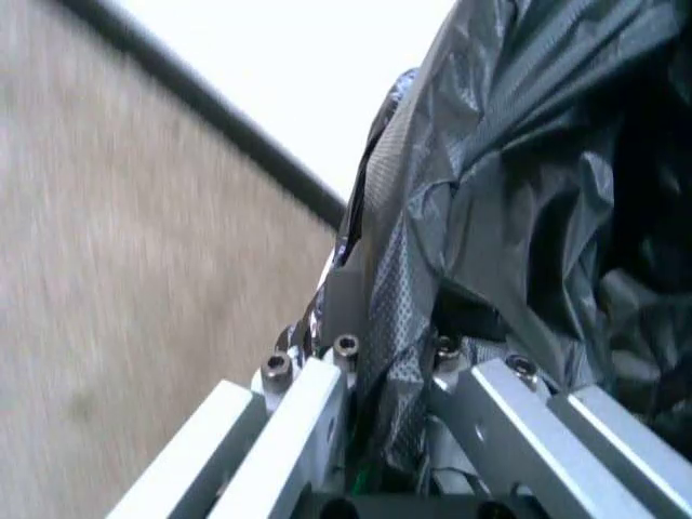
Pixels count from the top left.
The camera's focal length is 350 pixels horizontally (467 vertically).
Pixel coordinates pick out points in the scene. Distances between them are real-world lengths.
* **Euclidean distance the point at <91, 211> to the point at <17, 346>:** 122 mm.
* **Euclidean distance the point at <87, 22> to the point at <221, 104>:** 169 mm.
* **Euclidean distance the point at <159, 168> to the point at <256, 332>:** 200 mm.
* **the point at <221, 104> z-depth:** 473 mm.
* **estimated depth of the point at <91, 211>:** 380 mm.
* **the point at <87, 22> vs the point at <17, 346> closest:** The point at <17, 346>.
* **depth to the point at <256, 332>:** 455 mm.
